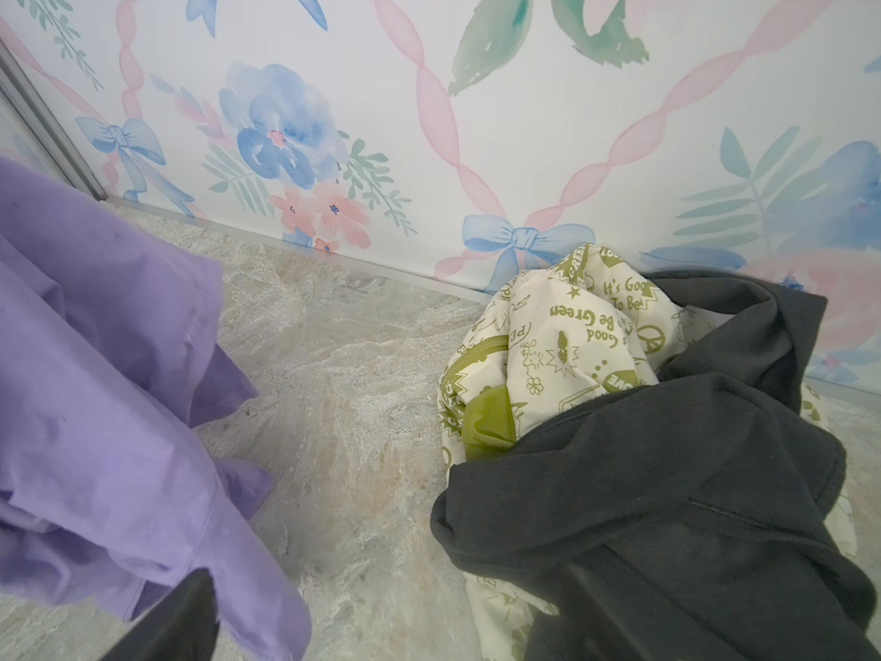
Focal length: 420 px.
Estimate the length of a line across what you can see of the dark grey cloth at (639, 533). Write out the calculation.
Physical size ~ 30.6 cm
Opposite edges: (473, 573), (840, 486)
Apparent size = sqrt((840 - 473)**2 + (573 - 486)**2) = 377 px
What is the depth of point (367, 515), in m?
0.398
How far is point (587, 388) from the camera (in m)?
0.340
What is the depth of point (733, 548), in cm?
27.6
